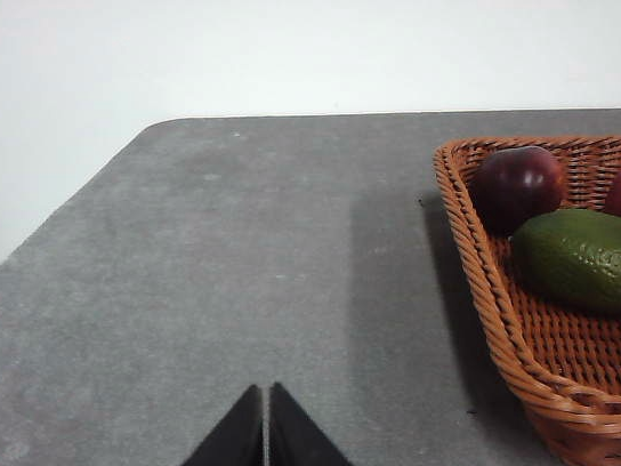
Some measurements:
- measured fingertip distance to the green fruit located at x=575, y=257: 23 cm
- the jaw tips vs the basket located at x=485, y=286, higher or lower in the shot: Lower
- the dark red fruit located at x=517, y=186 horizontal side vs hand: Right
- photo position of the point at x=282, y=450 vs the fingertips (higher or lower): Lower
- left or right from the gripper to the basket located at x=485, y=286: Right
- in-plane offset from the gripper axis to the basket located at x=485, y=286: Right 10 cm, then down 2 cm
